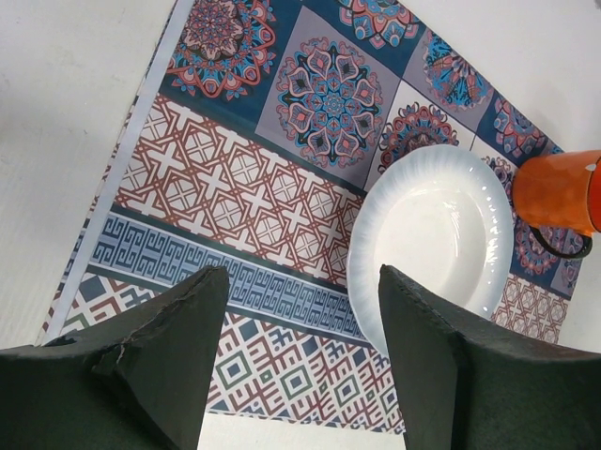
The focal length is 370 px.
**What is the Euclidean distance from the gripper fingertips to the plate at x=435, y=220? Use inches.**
It measures 10.4 inches.

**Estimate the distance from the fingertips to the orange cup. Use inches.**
14.7 inches, roughly.

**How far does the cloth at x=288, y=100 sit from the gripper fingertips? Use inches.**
The fingertips are 7.7 inches from the cloth.

